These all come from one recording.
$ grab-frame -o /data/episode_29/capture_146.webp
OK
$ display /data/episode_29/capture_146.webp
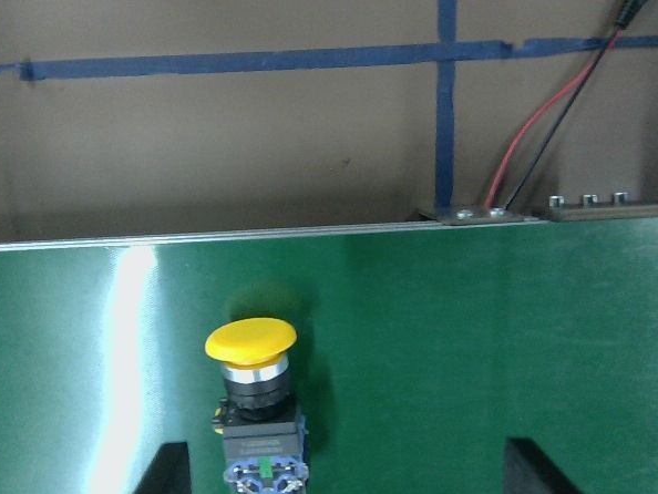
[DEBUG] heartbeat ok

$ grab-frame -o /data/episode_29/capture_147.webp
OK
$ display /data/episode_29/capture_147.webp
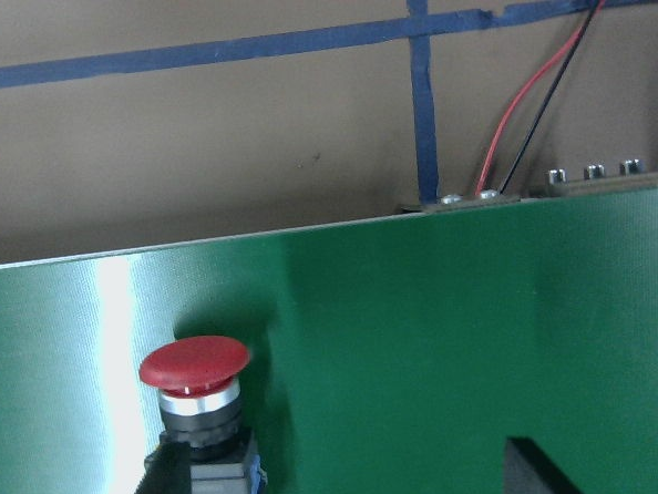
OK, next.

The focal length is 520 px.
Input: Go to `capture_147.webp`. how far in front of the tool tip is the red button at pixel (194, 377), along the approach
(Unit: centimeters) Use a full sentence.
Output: The along-axis distance from the fingertips to the red button at pixel (194, 377) works out to 2.2 centimetres.
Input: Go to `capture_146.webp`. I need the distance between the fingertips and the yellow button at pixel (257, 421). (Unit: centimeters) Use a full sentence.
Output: From the end effector fingertips to the yellow button at pixel (257, 421) it is 7.1 centimetres.
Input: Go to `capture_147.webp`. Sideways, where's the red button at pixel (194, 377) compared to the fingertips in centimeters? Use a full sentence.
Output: To be in line with the red button at pixel (194, 377), the fingertips should slide 5.1 centimetres left.
